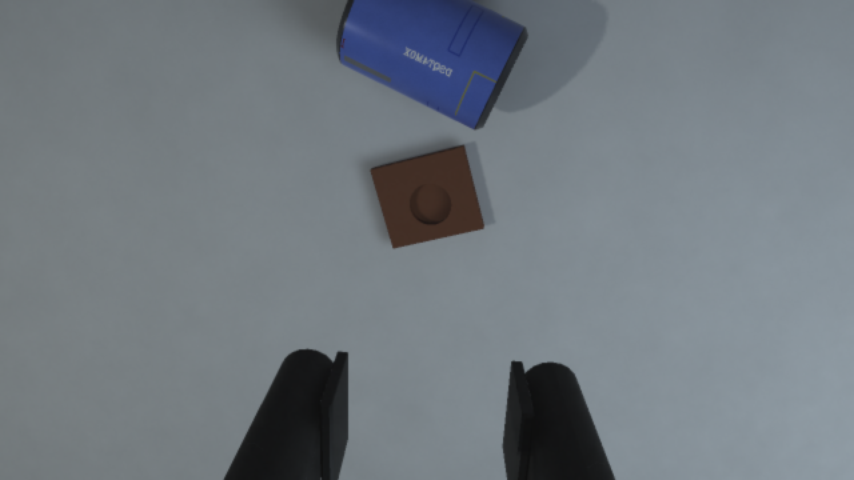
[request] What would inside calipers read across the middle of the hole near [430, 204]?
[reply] Approximately 1.3 inches
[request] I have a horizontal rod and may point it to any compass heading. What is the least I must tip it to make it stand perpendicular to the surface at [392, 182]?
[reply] Approximately 90°
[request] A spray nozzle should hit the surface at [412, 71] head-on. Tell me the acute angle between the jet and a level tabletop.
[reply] Approximately 61°
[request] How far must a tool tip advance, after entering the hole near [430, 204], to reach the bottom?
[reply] Approximately 0.3 inches
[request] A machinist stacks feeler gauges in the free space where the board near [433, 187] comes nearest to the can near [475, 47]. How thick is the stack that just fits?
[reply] Approximately 0.9 inches
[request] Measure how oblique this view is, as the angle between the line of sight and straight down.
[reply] Approximately 18°
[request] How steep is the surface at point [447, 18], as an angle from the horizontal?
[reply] Approximately 33°
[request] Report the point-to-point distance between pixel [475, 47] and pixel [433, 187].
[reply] Approximately 5.0 inches
